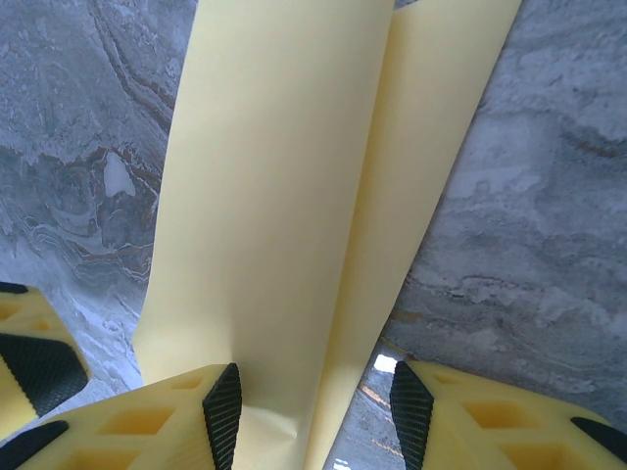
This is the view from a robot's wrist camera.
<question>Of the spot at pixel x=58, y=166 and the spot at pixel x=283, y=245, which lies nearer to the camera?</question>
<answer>spot at pixel x=283, y=245</answer>
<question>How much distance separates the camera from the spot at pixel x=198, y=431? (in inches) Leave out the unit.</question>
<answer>2.6</answer>
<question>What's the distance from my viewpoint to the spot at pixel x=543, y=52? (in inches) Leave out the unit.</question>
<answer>2.6</answer>
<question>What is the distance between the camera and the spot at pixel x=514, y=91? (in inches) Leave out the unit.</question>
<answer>2.7</answer>
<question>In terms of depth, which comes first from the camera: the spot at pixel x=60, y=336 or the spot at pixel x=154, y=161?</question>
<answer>spot at pixel x=60, y=336</answer>
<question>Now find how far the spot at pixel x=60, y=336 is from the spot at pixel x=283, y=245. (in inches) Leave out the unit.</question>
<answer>2.6</answer>
